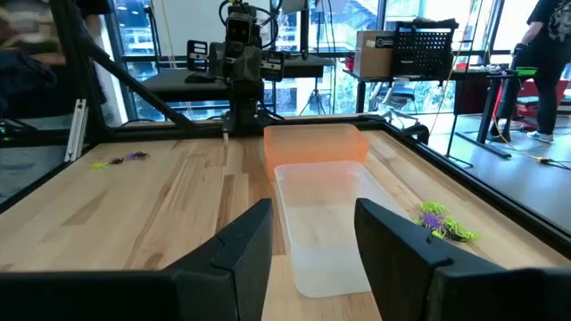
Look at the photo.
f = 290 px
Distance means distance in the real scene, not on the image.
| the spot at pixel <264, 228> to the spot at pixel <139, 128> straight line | 781 mm |
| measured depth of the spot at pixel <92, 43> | 621 mm |
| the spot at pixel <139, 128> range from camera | 753 mm |
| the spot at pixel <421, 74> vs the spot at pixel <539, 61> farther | The spot at pixel <539, 61> |
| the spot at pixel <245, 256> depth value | 65 mm |
